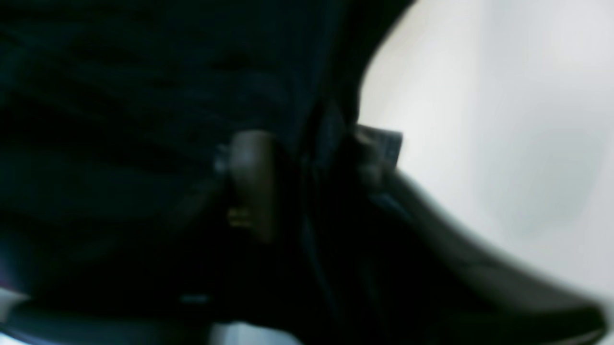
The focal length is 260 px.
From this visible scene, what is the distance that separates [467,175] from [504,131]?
25 mm

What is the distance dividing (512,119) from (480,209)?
41 mm

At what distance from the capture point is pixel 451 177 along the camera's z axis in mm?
115

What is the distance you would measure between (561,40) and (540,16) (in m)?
0.014

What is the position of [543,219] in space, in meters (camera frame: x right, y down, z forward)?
(0.105, 0.021, 0.116)

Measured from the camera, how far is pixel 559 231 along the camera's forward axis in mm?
116

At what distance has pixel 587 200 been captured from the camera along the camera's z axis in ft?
0.378

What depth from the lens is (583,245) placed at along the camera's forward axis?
116 millimetres

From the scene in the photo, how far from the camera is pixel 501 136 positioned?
11.4cm

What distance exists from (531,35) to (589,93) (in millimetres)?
37

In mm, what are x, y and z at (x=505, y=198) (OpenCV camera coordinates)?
(87, 11, 115)

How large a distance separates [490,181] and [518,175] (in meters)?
0.013

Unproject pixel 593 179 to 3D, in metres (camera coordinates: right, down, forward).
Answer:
(0.127, 0.003, 0.115)

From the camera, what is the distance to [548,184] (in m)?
0.115

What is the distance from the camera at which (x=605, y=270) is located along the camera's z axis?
11.7 cm

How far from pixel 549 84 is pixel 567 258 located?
78mm

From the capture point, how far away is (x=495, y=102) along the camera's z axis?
11.3cm

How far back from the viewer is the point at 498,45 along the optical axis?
11.2 centimetres
